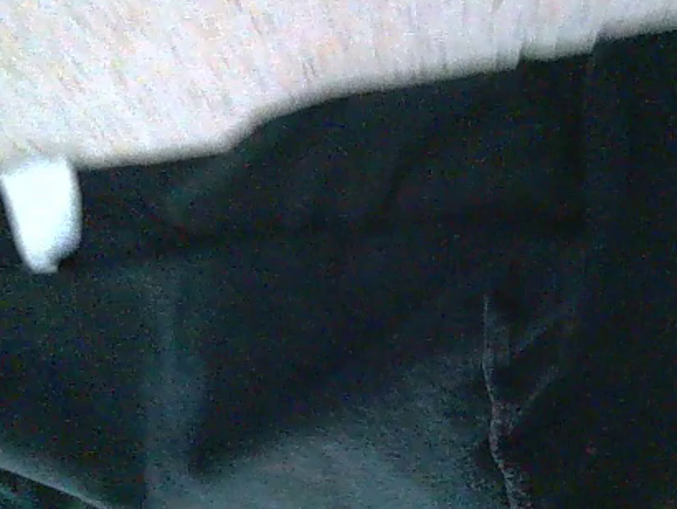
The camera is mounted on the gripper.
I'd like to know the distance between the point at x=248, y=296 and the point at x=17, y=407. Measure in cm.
10.4 cm
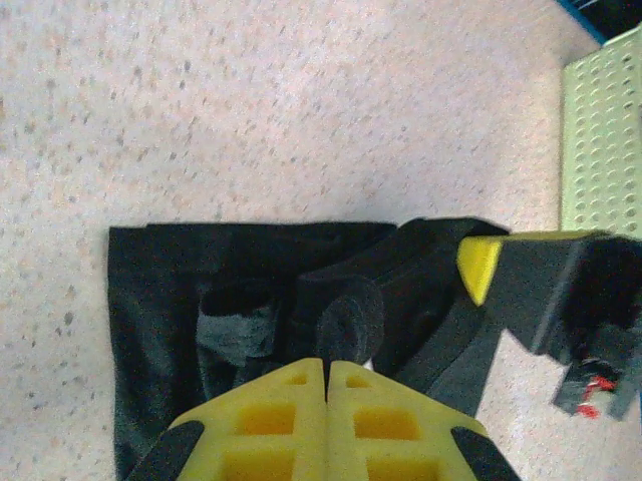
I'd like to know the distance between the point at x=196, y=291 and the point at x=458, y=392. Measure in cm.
15.2 cm
